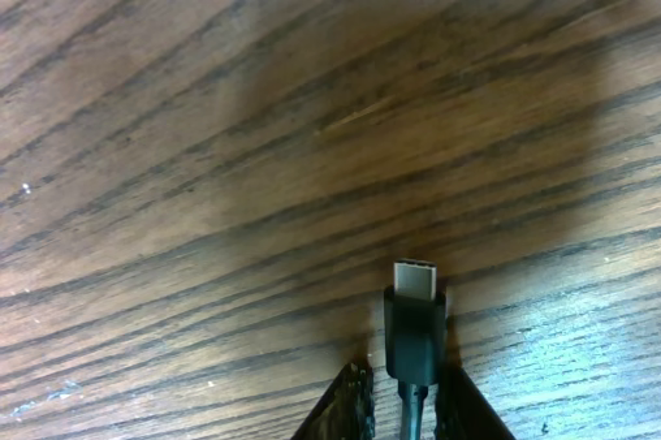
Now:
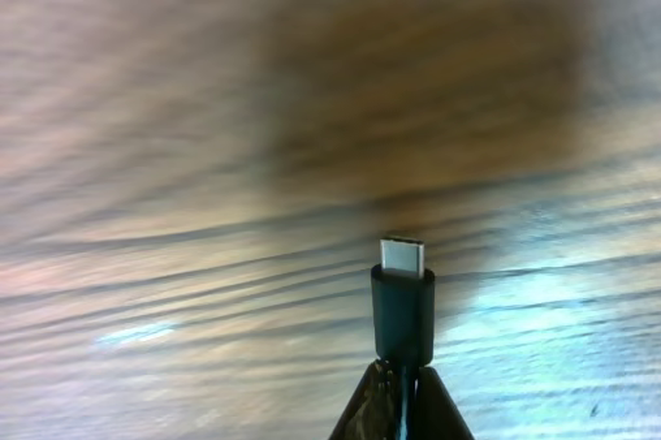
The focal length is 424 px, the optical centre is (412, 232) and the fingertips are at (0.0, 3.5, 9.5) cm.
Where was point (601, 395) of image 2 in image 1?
[549, 410]
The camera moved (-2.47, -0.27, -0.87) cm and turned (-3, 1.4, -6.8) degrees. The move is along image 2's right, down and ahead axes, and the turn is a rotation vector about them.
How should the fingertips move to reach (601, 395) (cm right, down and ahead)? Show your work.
Same point in image 1: (549, 410)
Lens distortion: small
Without the rotation = (549, 410) rotated by (3, -1.4, 6.8) degrees = (515, 397)
Disparity in x = 515 − 601 = -86 px
Pixels from centre = 515 − 412 = 103 px
Depth = (focal length × move right − pixels from centre × move ahead) / disparity = (424 × (-2.47) − 103 × (-0.87)) / (-86) = (-1047.28 − (-89.61)) / (-86) = -957.67 / (-86) = 11.1 cm
Right of the camera = (x − centre x) × depth / focal length = (601 − 412) × 11.1 / 424 = 4.9 cm
Down from the camera = (y − centre y) × depth / focal length = (395 − 232) × 11.1 / 424 = 4.3 cm
From the fingertips = (right, down, depth) − fingertips = (4.9, 4.3, 11.1) − (0.0, 3.5, 9.5) = (4.9, 0.8, 1.6) cm
Between the fingers? no
